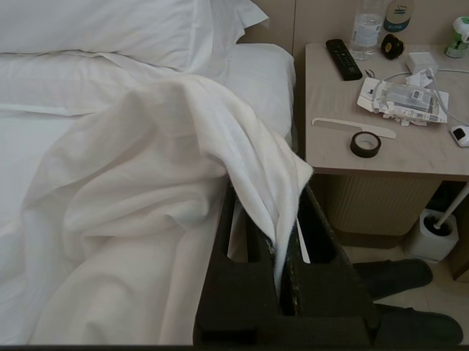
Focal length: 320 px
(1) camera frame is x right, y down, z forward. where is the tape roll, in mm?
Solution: 252, -74, 641
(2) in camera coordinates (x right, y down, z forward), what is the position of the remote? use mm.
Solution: 259, -324, 836
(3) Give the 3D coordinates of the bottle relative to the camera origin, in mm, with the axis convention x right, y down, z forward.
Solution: 303, -393, 781
